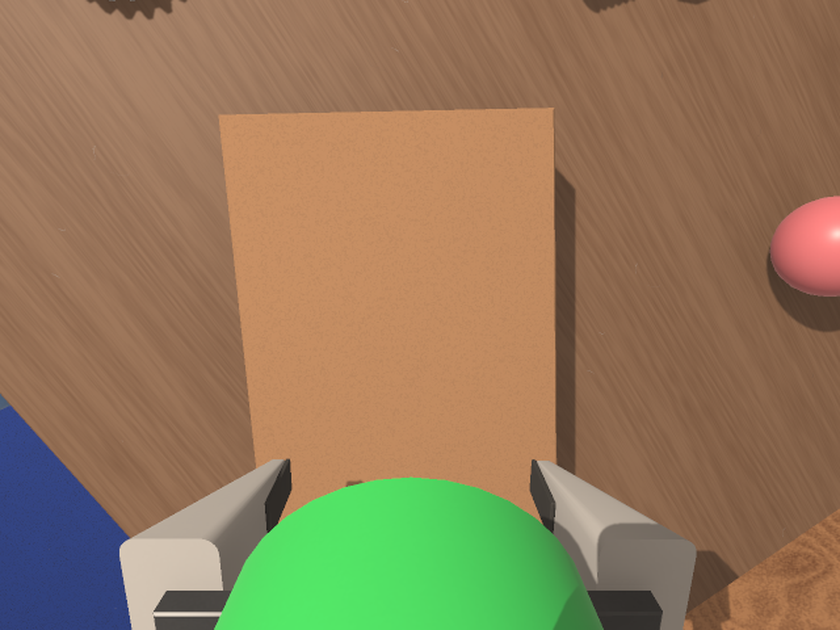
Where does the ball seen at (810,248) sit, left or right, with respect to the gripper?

Right

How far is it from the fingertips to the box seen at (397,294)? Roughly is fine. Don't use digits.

Six centimetres

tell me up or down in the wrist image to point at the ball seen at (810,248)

Up

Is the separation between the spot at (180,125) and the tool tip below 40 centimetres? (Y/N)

Y

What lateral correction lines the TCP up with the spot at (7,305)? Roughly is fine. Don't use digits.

Left sixteen centimetres

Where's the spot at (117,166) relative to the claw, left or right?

Left

